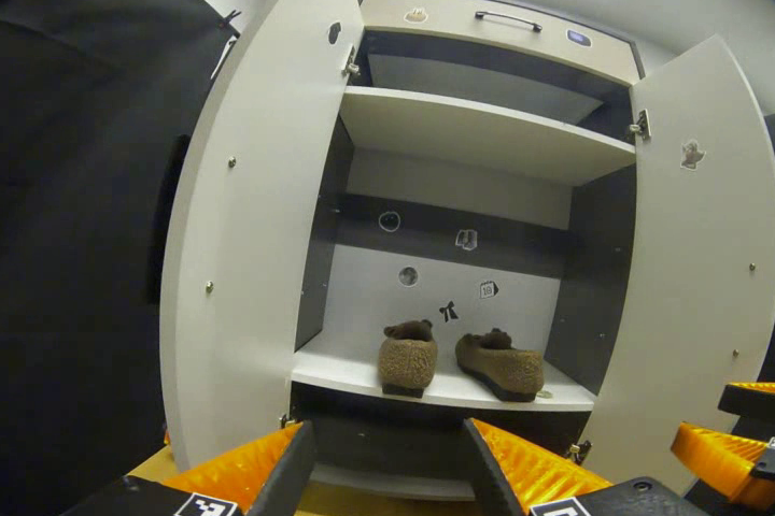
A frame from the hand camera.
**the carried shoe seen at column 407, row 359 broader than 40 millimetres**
Yes.

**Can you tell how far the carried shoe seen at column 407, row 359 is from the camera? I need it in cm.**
41.5 centimetres.

